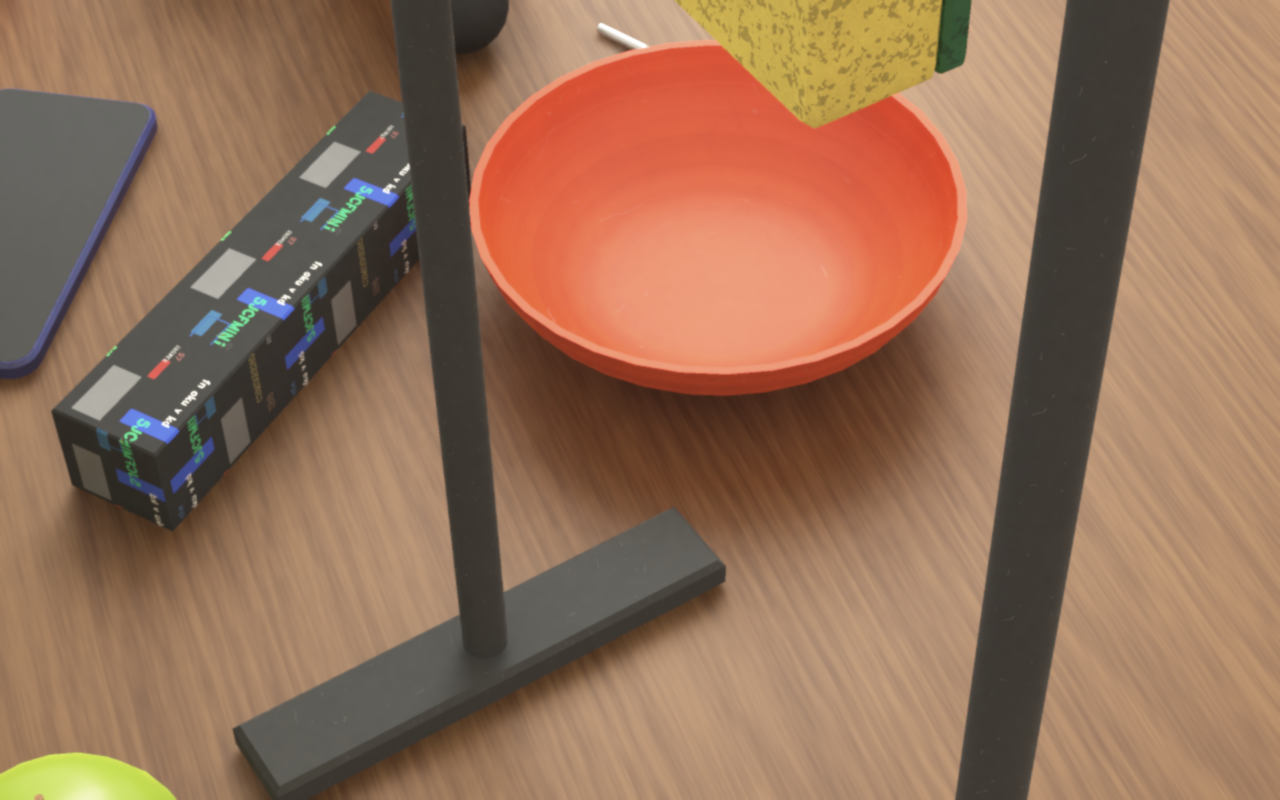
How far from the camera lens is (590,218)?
2.918 feet

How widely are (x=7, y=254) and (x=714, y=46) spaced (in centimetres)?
27.0

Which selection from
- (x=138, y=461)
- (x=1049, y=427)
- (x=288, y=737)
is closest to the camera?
(x=1049, y=427)

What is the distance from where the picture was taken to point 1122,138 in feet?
1.145

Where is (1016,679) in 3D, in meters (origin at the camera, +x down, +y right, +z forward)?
(0.051, 0.069, 0.443)

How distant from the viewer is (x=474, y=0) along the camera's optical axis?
3.086 ft

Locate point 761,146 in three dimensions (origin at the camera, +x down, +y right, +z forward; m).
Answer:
(-0.095, 0.045, 0.907)

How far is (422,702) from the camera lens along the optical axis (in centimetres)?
73.5

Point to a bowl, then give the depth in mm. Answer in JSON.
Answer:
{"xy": [712, 223], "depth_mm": 892}

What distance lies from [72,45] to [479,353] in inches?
15.49

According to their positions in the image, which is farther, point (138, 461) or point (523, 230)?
point (523, 230)

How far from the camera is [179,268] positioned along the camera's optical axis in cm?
88.6

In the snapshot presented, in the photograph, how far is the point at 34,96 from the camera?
0.942m

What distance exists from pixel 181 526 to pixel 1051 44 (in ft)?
1.318

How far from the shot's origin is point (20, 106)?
3.077ft

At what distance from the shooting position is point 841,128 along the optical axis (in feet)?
2.942

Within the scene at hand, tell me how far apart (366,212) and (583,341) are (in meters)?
0.104
